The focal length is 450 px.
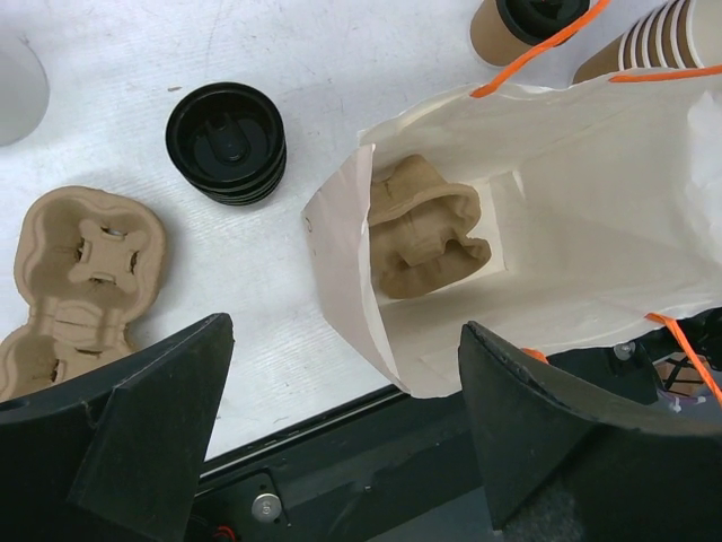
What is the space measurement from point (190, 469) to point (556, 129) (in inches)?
12.20

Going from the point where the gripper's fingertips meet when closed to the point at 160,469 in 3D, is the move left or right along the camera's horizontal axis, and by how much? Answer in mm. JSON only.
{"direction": "left", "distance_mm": 39}

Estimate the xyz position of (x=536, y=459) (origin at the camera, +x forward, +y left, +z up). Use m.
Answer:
(0.082, -0.033, -0.034)

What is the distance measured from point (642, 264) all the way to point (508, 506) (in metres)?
0.271

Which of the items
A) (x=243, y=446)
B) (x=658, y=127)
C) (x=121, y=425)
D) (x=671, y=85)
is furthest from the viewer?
(x=243, y=446)

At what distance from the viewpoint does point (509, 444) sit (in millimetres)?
97

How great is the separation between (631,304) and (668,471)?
22.9cm

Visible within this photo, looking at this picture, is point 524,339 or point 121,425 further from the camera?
point 524,339

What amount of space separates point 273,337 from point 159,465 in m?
0.349

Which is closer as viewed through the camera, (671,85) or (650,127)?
(671,85)

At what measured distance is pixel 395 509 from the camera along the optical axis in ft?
1.584

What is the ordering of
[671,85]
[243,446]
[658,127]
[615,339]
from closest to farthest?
1. [615,339]
2. [671,85]
3. [658,127]
4. [243,446]

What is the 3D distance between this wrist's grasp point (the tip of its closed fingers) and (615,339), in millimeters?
147

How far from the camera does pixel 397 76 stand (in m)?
0.453

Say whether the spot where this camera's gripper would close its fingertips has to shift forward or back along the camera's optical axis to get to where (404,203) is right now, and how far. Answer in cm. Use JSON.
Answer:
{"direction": "forward", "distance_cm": 12.4}

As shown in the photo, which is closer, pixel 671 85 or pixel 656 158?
pixel 671 85

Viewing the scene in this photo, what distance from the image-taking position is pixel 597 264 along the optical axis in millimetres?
351

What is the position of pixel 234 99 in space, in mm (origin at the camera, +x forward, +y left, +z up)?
(351, 99, 140)

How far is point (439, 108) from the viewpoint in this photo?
0.202 m

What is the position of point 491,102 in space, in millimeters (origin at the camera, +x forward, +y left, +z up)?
(217, -65, 85)

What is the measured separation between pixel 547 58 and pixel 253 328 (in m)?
0.431

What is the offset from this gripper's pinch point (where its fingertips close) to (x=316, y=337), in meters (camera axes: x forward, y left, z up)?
(0.303, 0.038, -0.045)

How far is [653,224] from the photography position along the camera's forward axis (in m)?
0.294

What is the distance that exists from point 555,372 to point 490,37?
42.1cm

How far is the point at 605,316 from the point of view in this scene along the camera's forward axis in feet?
0.773

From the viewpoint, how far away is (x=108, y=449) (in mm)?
78

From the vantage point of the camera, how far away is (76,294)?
1.193 ft
